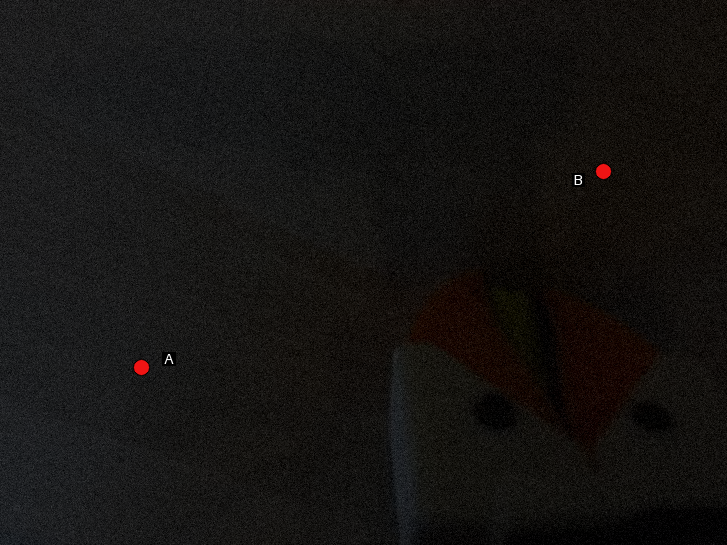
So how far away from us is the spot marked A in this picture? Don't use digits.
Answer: nineteen centimetres
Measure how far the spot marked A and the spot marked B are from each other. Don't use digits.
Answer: eighteen centimetres
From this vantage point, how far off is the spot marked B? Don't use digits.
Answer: twenty centimetres
